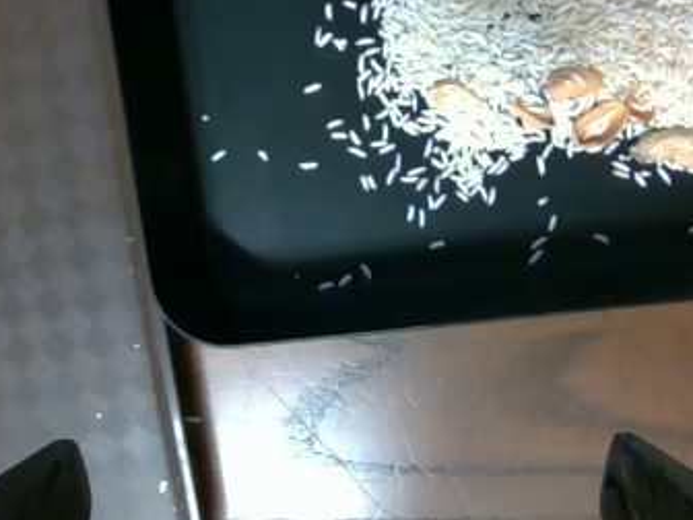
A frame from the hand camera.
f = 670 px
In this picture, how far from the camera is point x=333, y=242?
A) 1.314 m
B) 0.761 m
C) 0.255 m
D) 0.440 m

C

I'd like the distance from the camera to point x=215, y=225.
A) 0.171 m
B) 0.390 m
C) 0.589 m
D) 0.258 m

D

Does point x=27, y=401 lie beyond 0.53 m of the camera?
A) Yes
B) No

B

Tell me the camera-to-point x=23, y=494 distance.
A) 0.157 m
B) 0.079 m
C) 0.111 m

B

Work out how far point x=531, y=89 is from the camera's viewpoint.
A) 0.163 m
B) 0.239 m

B

